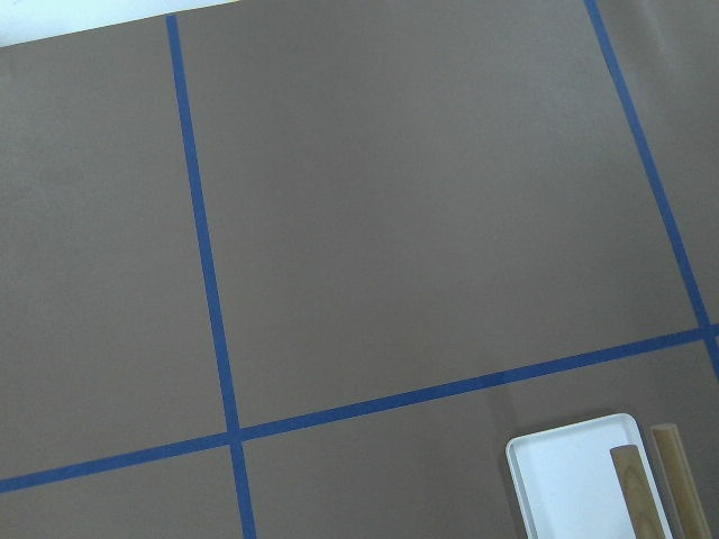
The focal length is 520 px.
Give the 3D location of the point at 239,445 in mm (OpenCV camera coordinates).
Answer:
(-97, 140, 424)

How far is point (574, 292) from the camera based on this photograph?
447mm

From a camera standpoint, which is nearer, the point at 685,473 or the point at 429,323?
the point at 685,473

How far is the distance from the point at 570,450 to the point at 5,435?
46.0cm

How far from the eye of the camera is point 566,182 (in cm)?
46.8

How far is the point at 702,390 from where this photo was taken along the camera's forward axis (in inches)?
16.86

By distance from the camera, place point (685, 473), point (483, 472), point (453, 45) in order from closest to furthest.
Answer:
point (685, 473), point (483, 472), point (453, 45)

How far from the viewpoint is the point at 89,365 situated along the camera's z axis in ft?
1.44

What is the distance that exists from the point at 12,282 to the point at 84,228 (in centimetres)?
7.6

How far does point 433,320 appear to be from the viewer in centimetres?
44.3

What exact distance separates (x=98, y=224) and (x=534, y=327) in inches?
15.40

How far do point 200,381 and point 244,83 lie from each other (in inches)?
10.87

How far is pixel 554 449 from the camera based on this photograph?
1.371 ft

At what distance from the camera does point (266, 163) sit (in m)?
0.48

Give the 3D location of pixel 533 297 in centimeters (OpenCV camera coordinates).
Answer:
(14.8, 2.1, 44.7)

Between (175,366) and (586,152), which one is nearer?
(175,366)

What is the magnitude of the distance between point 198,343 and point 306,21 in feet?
1.05

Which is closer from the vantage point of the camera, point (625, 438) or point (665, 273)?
point (625, 438)

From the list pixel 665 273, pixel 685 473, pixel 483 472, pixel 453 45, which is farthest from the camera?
pixel 453 45

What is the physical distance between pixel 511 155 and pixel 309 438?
0.30 metres

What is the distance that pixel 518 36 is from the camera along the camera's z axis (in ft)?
1.64

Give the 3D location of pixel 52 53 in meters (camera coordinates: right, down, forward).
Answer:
(-0.298, -0.212, 0.503)

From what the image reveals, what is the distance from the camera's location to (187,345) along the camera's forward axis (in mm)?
442
